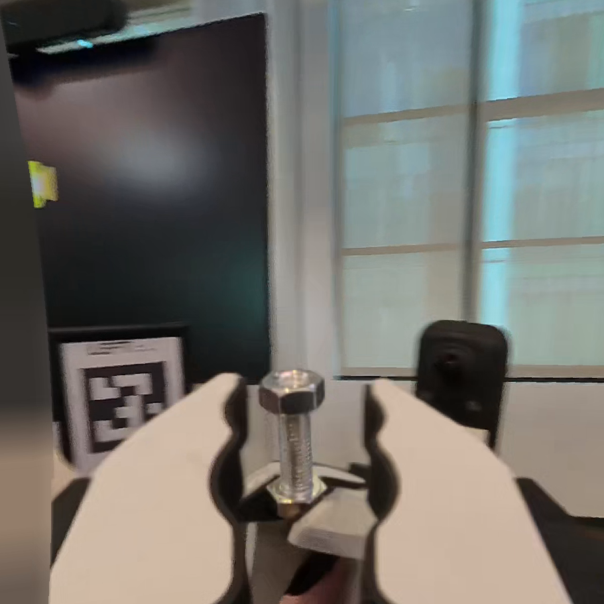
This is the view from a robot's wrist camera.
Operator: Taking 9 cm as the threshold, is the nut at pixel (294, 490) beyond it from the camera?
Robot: yes
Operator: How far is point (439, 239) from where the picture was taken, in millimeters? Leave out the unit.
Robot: 2918
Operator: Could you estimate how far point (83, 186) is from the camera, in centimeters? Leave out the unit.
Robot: 166.9
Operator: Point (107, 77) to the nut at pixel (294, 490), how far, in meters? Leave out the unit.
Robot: 1.726
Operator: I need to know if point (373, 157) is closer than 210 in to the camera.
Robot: yes
